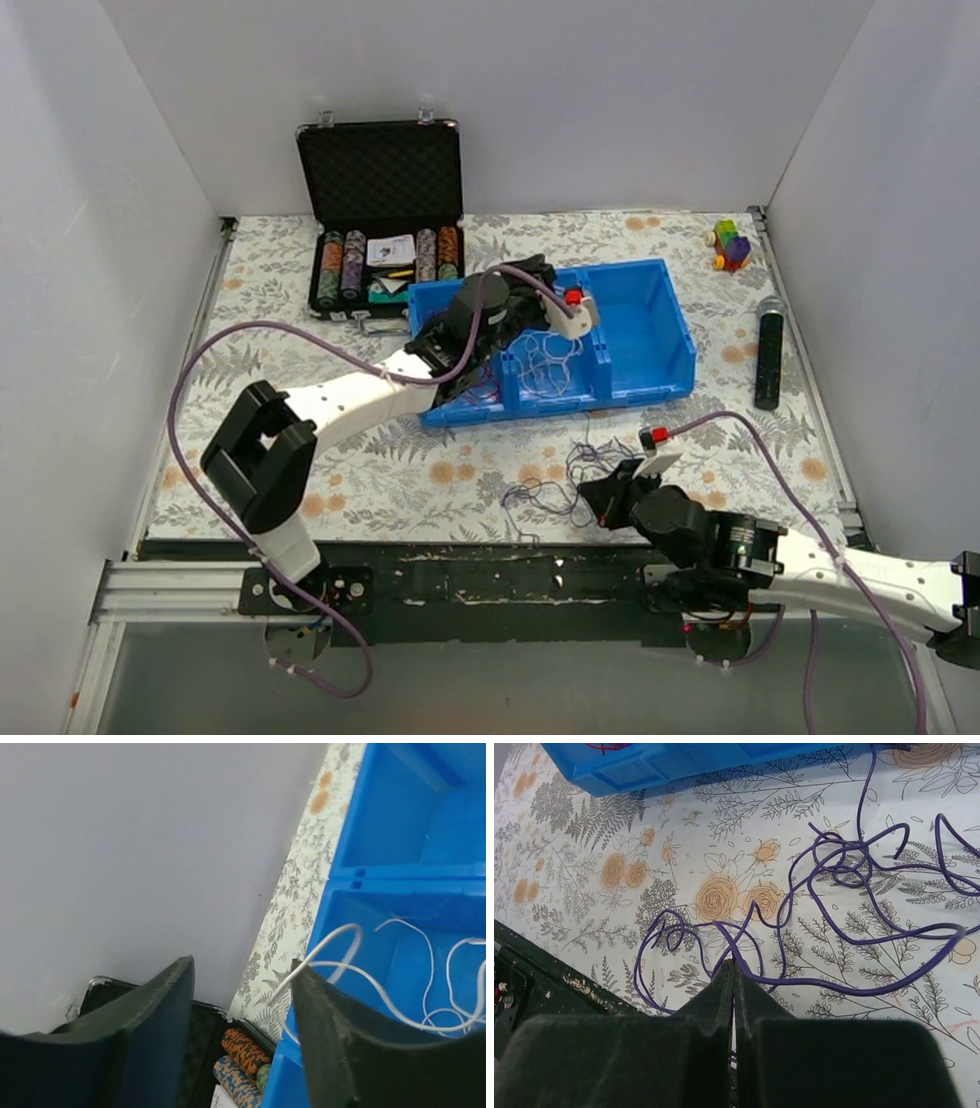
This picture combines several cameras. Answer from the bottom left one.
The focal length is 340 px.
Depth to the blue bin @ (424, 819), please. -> ~35.6 centimeters
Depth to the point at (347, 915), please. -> ~31.4 centimeters
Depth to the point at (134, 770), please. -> ~46.4 centimeters
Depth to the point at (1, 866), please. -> ~42.2 centimeters
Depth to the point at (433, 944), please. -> ~32.4 centimeters
